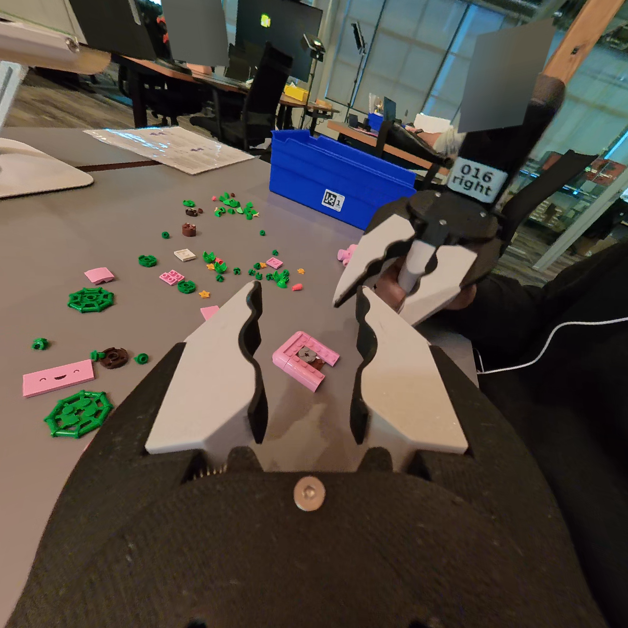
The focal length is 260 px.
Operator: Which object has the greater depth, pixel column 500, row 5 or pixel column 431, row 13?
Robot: The farther one is pixel column 431, row 13.
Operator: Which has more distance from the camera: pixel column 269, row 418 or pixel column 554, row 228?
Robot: Pixel column 554, row 228.
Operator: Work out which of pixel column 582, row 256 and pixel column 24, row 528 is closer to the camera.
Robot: Pixel column 24, row 528 is closer.
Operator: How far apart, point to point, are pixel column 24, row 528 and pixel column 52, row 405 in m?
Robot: Straight line: 0.06 metres.
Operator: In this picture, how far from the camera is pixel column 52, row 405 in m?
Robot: The camera is 0.16 metres from pixel column 52, row 405.
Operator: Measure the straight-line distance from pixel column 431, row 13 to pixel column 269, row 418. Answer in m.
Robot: Roughly 7.54 metres.
